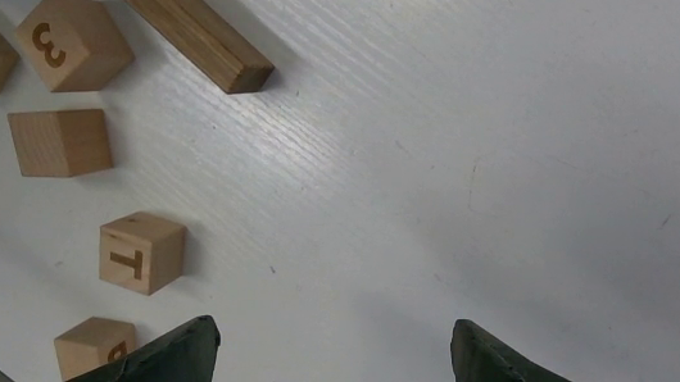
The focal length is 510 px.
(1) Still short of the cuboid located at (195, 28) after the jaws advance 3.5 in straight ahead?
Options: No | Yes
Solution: Yes
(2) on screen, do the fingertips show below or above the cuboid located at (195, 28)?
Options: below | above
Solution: below
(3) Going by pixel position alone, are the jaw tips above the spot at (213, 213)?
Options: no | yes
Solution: no
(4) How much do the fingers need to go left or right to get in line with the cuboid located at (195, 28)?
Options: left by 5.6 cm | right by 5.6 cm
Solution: left by 5.6 cm
